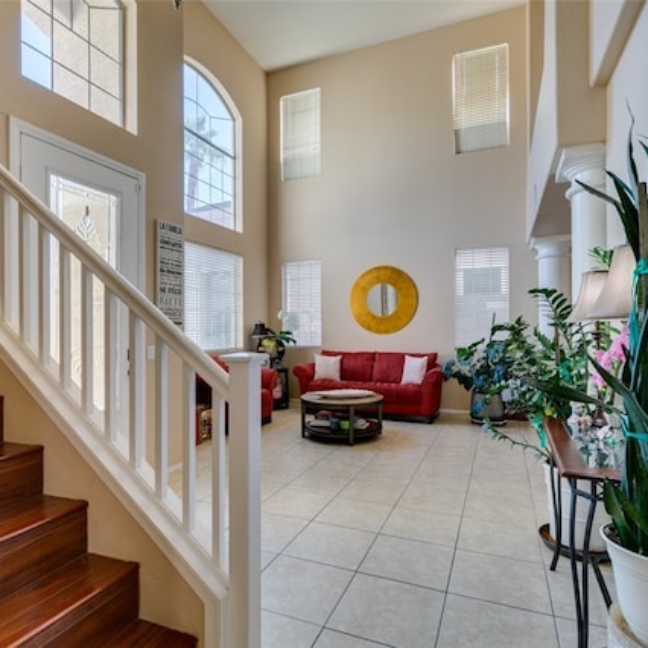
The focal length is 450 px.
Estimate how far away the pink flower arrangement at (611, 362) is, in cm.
180.8
